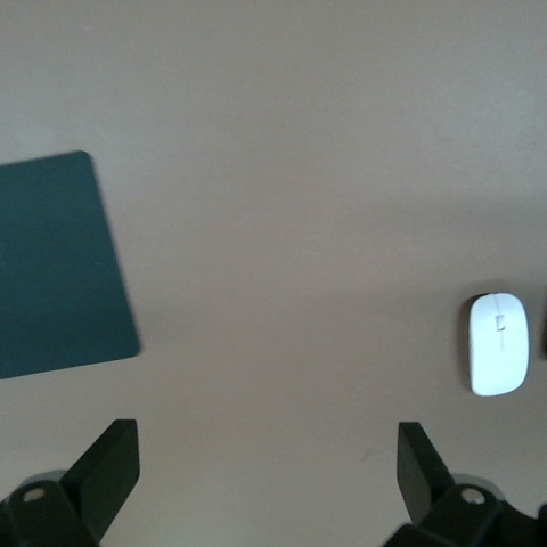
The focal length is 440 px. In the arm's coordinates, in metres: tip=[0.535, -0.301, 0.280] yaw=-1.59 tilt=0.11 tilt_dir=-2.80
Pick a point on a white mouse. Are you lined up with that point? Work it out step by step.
White mouse: at (498, 319)
Going straight down, the gripper lands at: (273, 285)
Offset right in the image: about 0.224 m
Offset up in the image: about -0.037 m
Image right, in the arm's axes = (cos(yaw), sin(yaw)) = (cos(-1.59), sin(-1.59)) = (-0.019, -1.000)
Image up, in the arm's axes = (-sin(yaw), cos(yaw)) = (1.000, -0.019)
Move = offset right * image right + offset up * image up = 0.224 * (-0.019, -1.000) + (-0.037) * (1.000, -0.019) = (-0.041, -0.223) m
Goal = tip + move = (0.535, -0.301) + (-0.041, -0.223) = (0.494, -0.524) m
Length of the move = sqrt((-0.041)^2 + (-0.223)^2) = 0.227 m
Lined up (within 0.02 m)? 0.227 >= 0.02, so no
